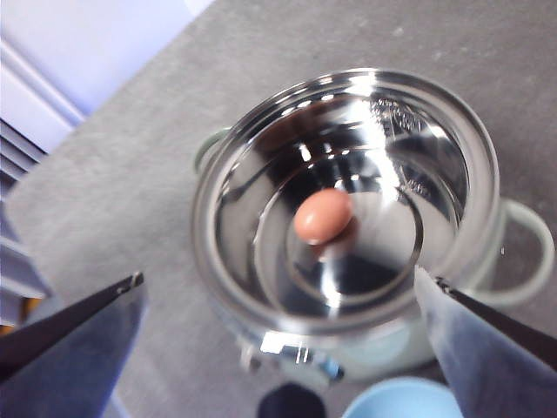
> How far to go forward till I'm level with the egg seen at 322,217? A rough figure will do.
20 cm
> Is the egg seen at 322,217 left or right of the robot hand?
Right
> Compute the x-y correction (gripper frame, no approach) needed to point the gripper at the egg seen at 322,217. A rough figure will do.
3 cm to the right, 6 cm down
